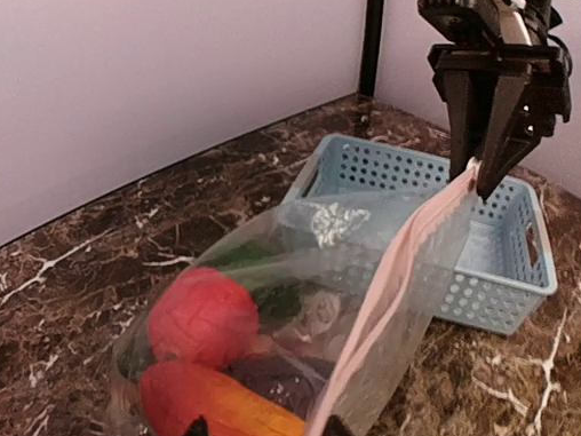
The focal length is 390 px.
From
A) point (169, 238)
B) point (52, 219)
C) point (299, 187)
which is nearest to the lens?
point (299, 187)

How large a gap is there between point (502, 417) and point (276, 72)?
66.4 centimetres

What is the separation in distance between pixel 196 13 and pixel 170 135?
0.206 metres

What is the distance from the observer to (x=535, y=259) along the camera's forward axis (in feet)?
1.280

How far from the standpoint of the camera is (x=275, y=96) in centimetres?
74.5

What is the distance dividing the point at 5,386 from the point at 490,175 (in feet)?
1.508

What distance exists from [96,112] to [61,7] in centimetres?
16.5

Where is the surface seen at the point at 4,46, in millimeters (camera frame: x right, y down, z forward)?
(-351, -219, 364)

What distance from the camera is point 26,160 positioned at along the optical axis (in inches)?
17.95

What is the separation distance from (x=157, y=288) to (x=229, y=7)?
1.507ft

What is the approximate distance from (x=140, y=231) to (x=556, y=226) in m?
0.626

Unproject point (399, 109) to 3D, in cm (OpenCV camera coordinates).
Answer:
(24.5, -24.0, 83.0)

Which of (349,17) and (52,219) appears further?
(349,17)

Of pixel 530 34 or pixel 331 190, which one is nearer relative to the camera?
pixel 530 34

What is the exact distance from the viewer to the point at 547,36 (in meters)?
0.235

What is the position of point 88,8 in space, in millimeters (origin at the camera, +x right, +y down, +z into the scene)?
(-263, -283, 424)

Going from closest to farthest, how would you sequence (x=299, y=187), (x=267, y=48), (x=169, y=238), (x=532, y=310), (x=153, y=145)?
(x=532, y=310), (x=299, y=187), (x=169, y=238), (x=153, y=145), (x=267, y=48)

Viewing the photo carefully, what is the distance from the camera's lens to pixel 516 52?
21.4cm

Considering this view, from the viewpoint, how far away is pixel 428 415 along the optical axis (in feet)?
1.020

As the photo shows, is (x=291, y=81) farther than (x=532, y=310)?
Yes

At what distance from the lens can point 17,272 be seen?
1.357 feet

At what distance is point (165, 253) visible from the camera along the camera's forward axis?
1.506 ft

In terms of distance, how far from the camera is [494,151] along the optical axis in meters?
0.217
